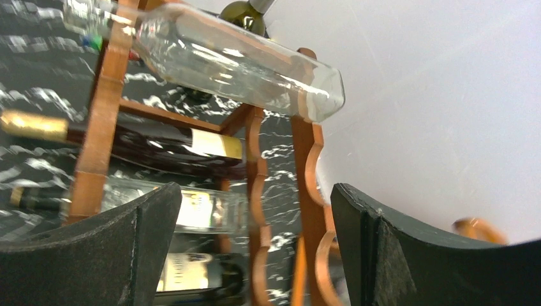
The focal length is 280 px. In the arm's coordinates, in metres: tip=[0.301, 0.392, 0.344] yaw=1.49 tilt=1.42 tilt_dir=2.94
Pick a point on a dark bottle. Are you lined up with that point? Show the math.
Dark bottle: at (203, 280)
Going straight down, the gripper lands at: (121, 261)
Gap right in the picture ≈ 0.083 m
Gap up in the picture ≈ -0.025 m
Picture right, in the arm's axes = (cos(yaw), sin(yaw)) = (cos(1.49), sin(1.49)) = (0.081, 0.997)
Picture up, in the arm's axes = (-sin(yaw), cos(yaw)) = (-0.997, 0.081)
Move = gap right * picture right + gap up * picture up = 0.083 * (0.081, 0.997) + (-0.025) * (-0.997, 0.081) = (0.032, 0.081) m
New position = tip + move = (0.301, 0.392) + (0.032, 0.081) = (0.333, 0.473) m
Distance to move = sqrt(0.032^2 + 0.081^2) = 0.087 m
Lined up (within 0.02 m)? 0.087 >= 0.02, so no
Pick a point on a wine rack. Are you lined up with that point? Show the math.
Wine rack: at (108, 103)
Going straight down, the gripper lands at: (121, 261)
Gap right in the picture ≈ -0.077 m
Gap up in the picture ≈ 0.072 m
Picture right, in the arm's axes = (cos(yaw), sin(yaw)) = (cos(1.49), sin(1.49)) = (0.081, 0.997)
Picture up, in the arm's axes = (-sin(yaw), cos(yaw)) = (-0.997, 0.081)
Move = gap right * picture right + gap up * picture up = -0.077 * (0.081, 0.997) + 0.072 * (-0.997, 0.081) = (-0.078, -0.071) m
New position = tip + move = (0.301, 0.392) + (-0.078, -0.071) = (0.223, 0.321) m
Distance to move = sqrt((-0.078)^2 + (-0.071)^2) = 0.105 m
Lined up (within 0.02 m)? 0.105 >= 0.02, so no
